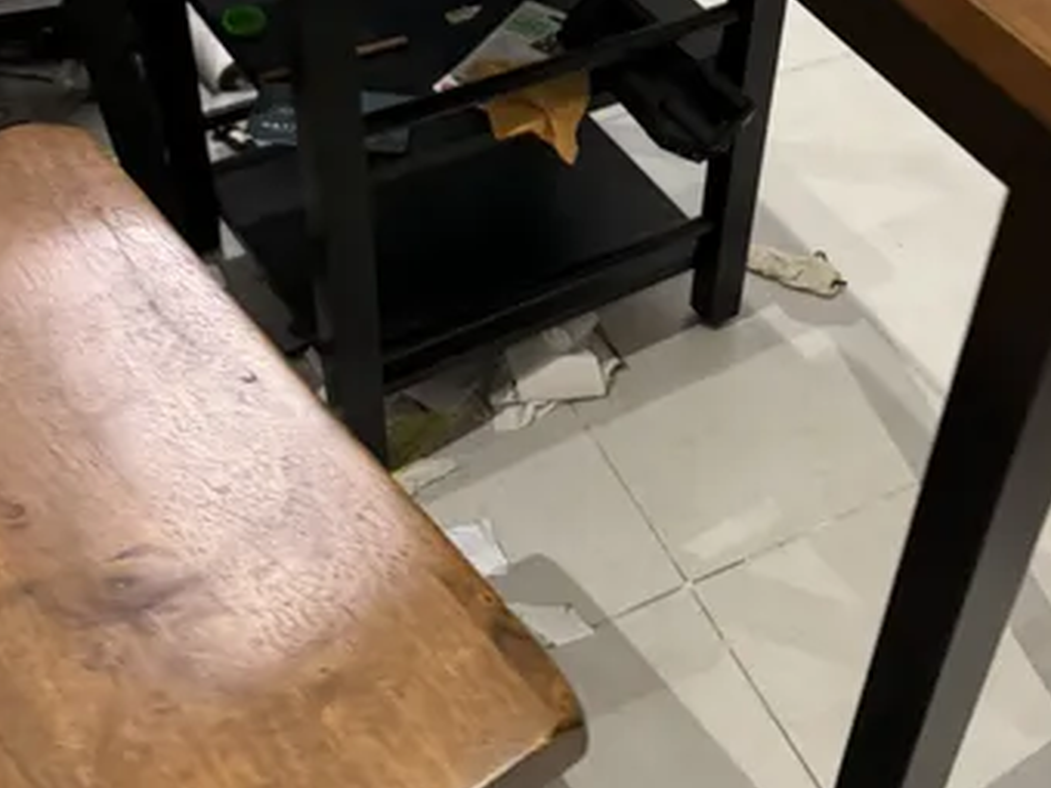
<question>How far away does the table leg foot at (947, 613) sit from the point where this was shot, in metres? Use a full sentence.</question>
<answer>The z-distance from the camera to the table leg foot at (947, 613) is 1.58 metres.</answer>
